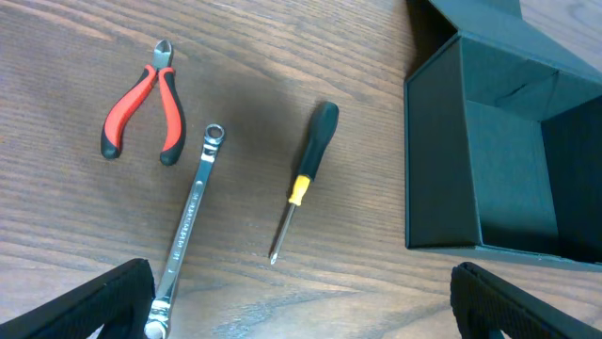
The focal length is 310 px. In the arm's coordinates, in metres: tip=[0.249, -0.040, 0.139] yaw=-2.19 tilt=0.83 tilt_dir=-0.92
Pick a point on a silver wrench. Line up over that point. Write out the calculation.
Silver wrench: at (188, 221)
Where the gripper would land: (240, 274)
Offset right in the picture ≈ -0.041 m
Offset up in the picture ≈ 0.036 m
Picture right, in the arm's axes = (cos(yaw), sin(yaw)) = (cos(-2.19), sin(-2.19)) = (-0.580, -0.814)
Picture up, in the arm's axes = (-sin(yaw), cos(yaw)) = (0.814, -0.580)
Move = offset right * picture right + offset up * picture up = -0.041 * (-0.580, -0.814) + 0.036 * (0.814, -0.580) = (0.053, 0.012) m
Goal = tip + move = (0.249, -0.040) + (0.053, 0.012) = (0.302, -0.028) m
Distance to move = sqrt(0.053^2 + 0.012^2) = 0.054 m
Lined up to begin with (within 0.02 m)? 0.054 >= 0.02, so no
